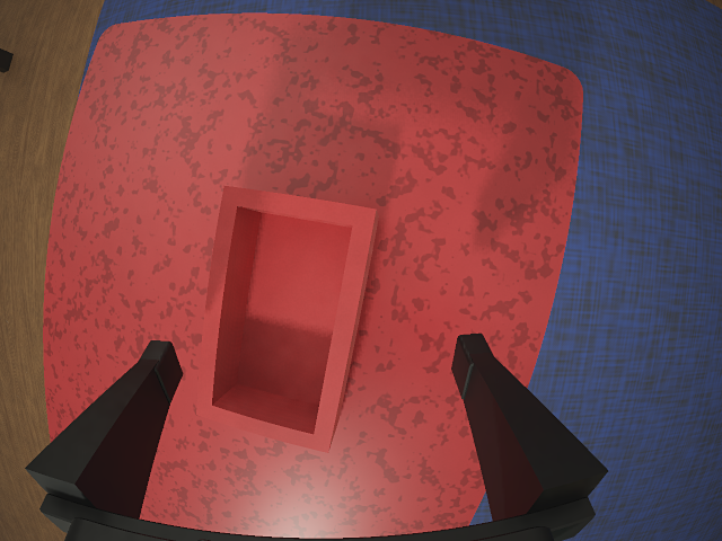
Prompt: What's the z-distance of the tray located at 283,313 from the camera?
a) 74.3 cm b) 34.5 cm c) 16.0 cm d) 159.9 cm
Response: c)

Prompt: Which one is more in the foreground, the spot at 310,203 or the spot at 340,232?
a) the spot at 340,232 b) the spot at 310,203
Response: b)

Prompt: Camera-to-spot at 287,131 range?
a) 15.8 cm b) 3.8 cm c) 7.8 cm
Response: a)

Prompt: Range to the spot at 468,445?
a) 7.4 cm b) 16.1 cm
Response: b)

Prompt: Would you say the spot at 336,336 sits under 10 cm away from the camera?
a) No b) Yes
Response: a)

